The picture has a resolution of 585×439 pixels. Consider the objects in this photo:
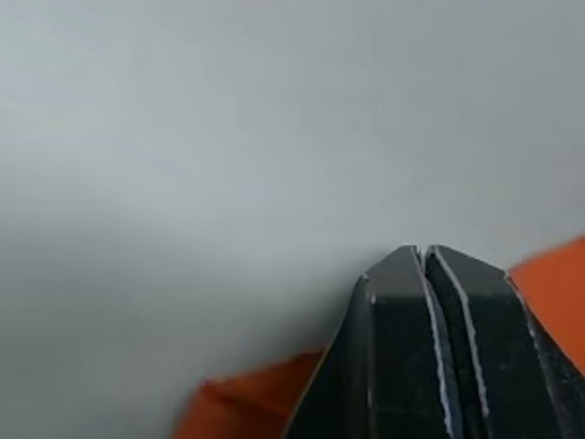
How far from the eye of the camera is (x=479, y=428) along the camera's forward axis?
61 mm

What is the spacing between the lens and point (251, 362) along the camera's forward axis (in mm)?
95

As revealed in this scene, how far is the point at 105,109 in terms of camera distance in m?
0.111

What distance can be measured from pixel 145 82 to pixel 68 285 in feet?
0.108

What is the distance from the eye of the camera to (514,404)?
0.063 metres

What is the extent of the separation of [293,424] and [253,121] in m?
0.056

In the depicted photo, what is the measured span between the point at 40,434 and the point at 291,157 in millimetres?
48

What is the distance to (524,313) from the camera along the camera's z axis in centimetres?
7.1

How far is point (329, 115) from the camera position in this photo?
0.373ft

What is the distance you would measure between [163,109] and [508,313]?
6.1 centimetres

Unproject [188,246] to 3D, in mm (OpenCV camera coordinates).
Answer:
(-13, 3, 102)

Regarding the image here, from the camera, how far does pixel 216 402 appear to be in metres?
0.090

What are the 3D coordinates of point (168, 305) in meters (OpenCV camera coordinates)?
(-0.015, 0.011, 0.098)

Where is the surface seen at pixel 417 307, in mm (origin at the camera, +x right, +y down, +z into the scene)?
(12, 8, 72)

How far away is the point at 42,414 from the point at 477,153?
0.221 ft

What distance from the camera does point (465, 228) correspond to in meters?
0.106

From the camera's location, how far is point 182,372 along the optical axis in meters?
0.094

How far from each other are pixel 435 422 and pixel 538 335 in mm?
15
